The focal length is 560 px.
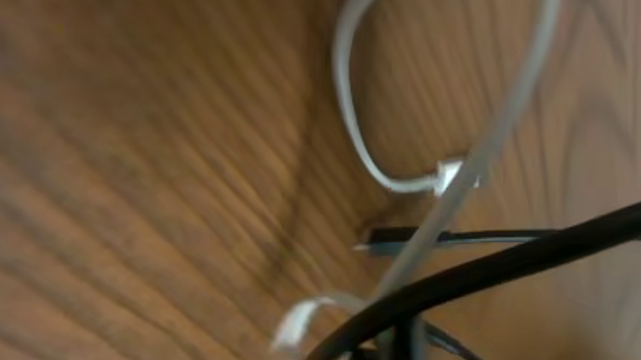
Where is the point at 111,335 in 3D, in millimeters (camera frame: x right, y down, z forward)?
(-61, 47, 172)

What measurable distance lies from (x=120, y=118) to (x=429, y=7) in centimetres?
10.7

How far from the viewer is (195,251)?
0.580 feet

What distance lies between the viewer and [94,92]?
0.470 feet

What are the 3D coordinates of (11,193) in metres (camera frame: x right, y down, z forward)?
(-0.072, 0.004, 0.141)

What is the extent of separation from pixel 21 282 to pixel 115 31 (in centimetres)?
6.8

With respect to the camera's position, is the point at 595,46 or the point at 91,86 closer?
the point at 91,86

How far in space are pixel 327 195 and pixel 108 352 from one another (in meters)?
0.085

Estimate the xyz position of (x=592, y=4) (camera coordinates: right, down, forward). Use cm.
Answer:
(12.4, -8.1, 24.6)

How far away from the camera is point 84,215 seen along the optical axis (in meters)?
0.153

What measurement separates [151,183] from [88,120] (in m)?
0.024

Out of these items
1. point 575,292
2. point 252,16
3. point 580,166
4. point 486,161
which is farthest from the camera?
point 575,292

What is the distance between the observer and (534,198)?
0.285m

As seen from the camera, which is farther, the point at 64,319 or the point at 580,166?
the point at 580,166

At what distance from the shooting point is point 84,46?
5.43 inches

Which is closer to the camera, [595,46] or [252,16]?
[252,16]

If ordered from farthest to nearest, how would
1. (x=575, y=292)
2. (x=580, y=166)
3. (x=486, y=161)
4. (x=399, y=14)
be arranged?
(x=575, y=292) > (x=580, y=166) > (x=486, y=161) > (x=399, y=14)

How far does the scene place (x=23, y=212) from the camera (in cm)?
14.4

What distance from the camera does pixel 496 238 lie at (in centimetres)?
27.4

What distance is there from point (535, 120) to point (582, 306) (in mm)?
206

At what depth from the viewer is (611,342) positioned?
18.48 inches

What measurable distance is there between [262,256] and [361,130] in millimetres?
55

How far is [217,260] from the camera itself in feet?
0.600
